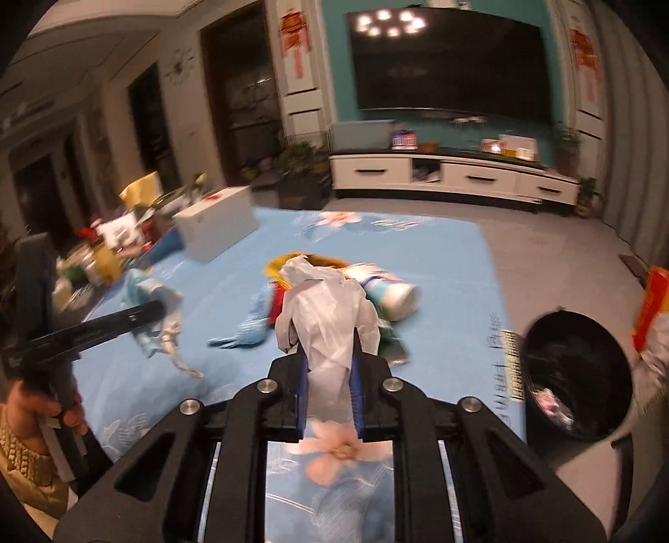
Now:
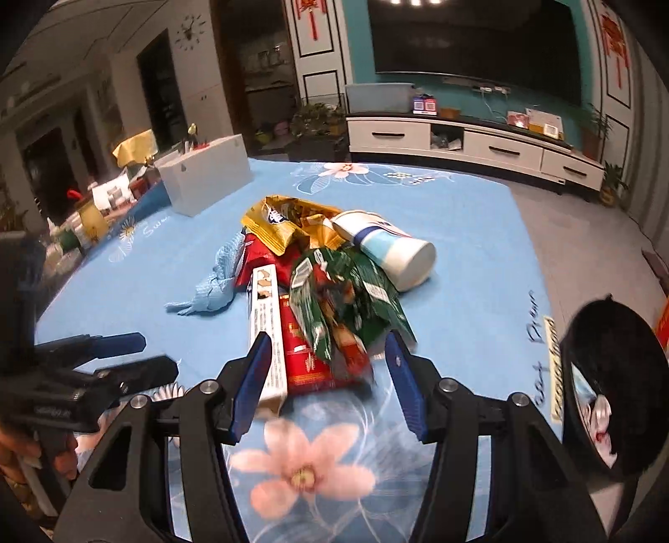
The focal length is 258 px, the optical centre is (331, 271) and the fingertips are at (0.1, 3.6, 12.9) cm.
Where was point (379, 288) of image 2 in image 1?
[381, 320]
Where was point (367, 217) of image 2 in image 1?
[368, 268]
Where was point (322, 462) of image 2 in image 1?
[355, 439]
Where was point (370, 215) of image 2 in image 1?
[370, 266]
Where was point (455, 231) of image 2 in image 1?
[435, 270]
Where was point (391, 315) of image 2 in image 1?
[389, 337]
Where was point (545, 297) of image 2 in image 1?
[505, 316]
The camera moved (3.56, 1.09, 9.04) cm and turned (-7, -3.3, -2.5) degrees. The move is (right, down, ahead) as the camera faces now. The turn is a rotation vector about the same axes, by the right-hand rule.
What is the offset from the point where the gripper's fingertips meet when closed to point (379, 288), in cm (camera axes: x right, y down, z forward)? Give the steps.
Match in image 1: (381, 320)
Lens distortion: too large to triangulate
Estimated depth ≈ 19.3 cm
Right of the camera = (x - centre x) * depth / focal length = (379 - 331) * 19.3 / 258 = 3.6 cm
Down from the camera = (y - centre y) * depth / focal length = (288 - 271) * 19.3 / 258 = 1.3 cm
From the fingertips = (right, down, depth) - fingertips = (3.6, 1.3, 19.3) - (0.1, 3.6, 12.9) = (3.5, -2.3, 6.4) cm
Between the fingers? no
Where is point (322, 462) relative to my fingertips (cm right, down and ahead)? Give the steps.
Match in image 1: (355, 439)
Lens distortion: large, but it mostly cancels out here
With the camera's turn undone = (355, 439) rotated by (7, 3.3, 2.5) degrees = (362, 399)
Shift in y = 399 - 462 = -63 px
Pixels from centre = 399 - 271 = 128 px
Depth = (focal length * move down - pixels from centre * move ahead) / shift = (258 * 1.09 - 128 * 9.04) / (-63) = (281.22 - 1157.12) / (-63) = -875.9 / (-63) = 13.9 cm
Right of the camera ≈ -0.6 cm
Down from the camera ≈ 12.9 cm
From the fingertips = (right, down, depth) - fingertips = (-0.6, 12.9, 13.9) - (0.1, 3.6, 12.9) = (-0.7, 9.3, 1.0) cm
Between the fingers? no
